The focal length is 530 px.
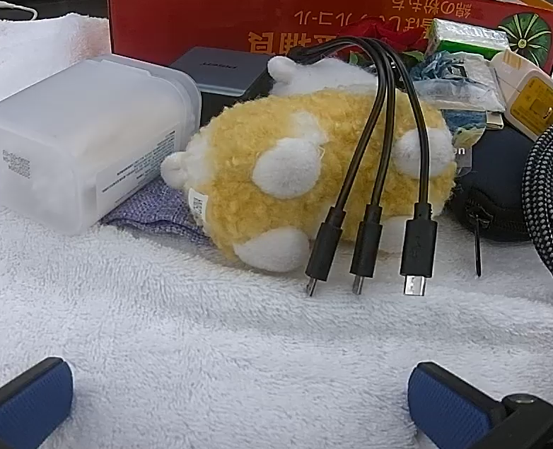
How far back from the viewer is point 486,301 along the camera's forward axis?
18.4cm

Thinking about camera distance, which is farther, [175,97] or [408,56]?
[408,56]

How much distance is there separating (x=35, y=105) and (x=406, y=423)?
174 millimetres

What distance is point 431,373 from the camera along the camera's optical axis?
13.0cm

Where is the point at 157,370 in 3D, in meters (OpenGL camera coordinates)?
(-0.036, -0.044, -0.154)

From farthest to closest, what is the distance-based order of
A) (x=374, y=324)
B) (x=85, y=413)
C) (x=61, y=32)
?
(x=61, y=32)
(x=374, y=324)
(x=85, y=413)

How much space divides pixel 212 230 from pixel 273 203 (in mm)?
23

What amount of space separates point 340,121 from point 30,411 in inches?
5.19

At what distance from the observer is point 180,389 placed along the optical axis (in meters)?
0.15

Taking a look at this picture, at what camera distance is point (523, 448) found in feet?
0.25

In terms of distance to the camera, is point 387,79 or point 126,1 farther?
point 126,1

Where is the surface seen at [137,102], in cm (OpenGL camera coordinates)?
(-5.5, 4.9, -20.1)

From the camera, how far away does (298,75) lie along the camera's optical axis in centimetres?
23.6

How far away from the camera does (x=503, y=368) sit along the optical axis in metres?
0.16

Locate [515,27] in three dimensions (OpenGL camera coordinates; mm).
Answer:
(173, 141, -333)

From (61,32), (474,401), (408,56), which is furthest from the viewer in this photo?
(61,32)

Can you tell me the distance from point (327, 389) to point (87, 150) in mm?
115

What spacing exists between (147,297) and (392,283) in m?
0.09

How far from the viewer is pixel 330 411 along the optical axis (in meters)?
0.15

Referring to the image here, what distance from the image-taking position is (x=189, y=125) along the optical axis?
221 mm

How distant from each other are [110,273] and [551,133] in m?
0.18

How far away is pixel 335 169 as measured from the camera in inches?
6.83

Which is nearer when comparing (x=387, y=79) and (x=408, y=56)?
(x=387, y=79)
